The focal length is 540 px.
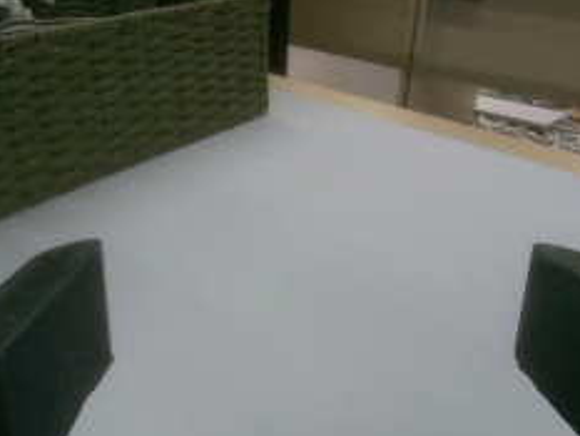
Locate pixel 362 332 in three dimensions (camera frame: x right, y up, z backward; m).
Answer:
(0.038, -0.061, -0.287)

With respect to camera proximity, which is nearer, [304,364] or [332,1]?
[304,364]

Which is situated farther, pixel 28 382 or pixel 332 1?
pixel 332 1

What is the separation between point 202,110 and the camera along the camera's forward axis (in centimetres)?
49.5

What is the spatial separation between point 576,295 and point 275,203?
12.62 inches

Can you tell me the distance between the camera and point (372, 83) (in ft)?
6.688

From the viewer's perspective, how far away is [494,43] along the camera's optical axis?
5.522 ft

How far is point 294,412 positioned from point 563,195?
0.294 m

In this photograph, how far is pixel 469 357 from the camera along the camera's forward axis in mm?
273

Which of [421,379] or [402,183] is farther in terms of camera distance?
[402,183]

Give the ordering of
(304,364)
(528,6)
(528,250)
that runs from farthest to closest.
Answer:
(528,6) > (528,250) > (304,364)

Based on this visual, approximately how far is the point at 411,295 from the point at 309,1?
1.939m

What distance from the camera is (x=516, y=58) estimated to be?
1.658 metres

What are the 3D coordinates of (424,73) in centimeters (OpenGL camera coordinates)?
(45.4, 49.0, -187.4)

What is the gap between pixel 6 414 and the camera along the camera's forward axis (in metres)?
0.063

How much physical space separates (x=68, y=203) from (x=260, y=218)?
147mm

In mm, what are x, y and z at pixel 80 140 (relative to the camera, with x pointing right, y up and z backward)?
(-160, 59, -408)

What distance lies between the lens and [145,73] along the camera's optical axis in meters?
0.435

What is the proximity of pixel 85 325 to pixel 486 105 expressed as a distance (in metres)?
2.511

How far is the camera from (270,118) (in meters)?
0.553

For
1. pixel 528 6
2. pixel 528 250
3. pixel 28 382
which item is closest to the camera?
pixel 28 382

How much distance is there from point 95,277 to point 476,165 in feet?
1.388

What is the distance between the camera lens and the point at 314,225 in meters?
0.379
